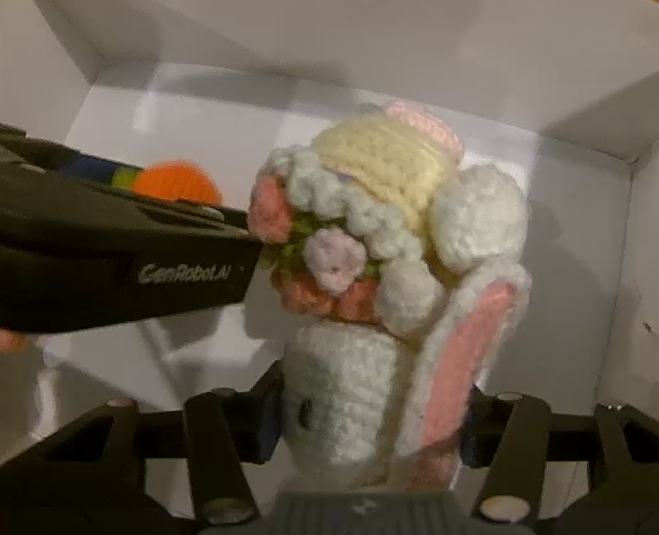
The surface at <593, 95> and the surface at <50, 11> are 0.269 m apart.
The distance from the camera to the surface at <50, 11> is 0.193 m.
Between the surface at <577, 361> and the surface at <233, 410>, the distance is 0.145 m.
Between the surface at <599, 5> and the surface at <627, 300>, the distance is 0.117 m.
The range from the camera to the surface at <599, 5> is 0.118 m.
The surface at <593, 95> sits 0.159 m from the camera.
